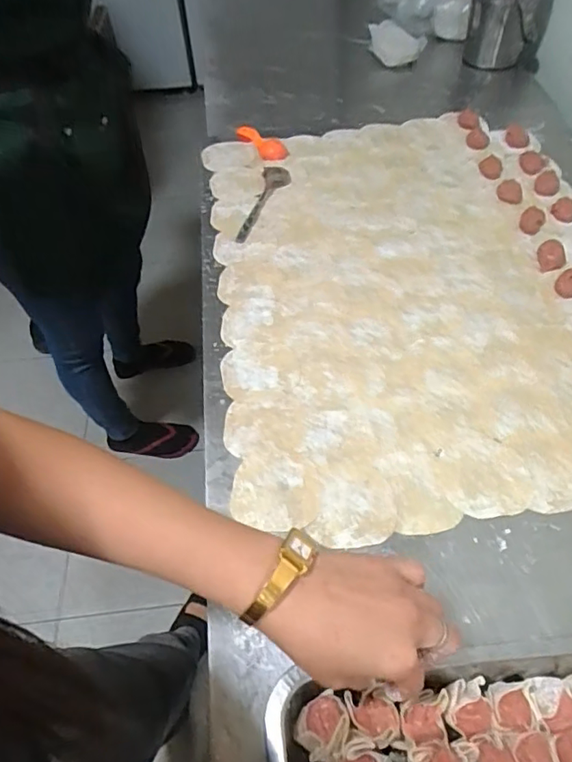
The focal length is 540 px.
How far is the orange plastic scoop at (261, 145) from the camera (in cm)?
85.4
